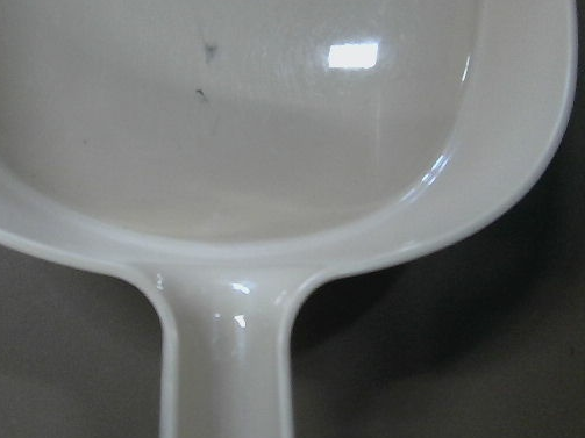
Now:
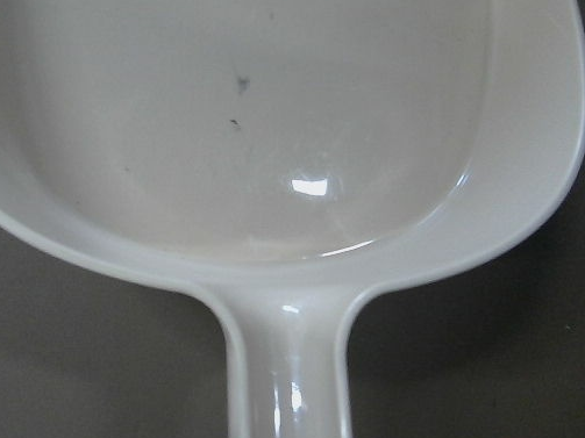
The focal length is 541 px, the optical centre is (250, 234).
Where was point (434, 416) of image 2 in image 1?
[506, 365]
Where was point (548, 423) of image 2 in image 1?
out of view
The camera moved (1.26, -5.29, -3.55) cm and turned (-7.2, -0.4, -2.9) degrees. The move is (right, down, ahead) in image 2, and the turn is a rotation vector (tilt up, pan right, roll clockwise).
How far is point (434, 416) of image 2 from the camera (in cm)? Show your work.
Same point in image 1: (506, 365)
Lens distortion: small
Corrected for the turn = (506, 365) rotated by (7.2, 0.4, 2.9) degrees = (499, 308)
Disparity in y = 308 - 416 = -108 px
Pixels from centre = 308 - 234 = 74 px
Depth = (focal length × move down - pixels from centre × move ahead) / disparity = (541 × (-5.29) - 74 × (-3.55)) / (-108) = (-2861.89 - (-262.7)) / (-108) = -2599.19 / (-108) = 24.1 cm
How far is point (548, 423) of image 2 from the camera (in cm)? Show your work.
Same point in image 1: out of view, so can't triangulate
Depth by eye ≈ 24.6 cm
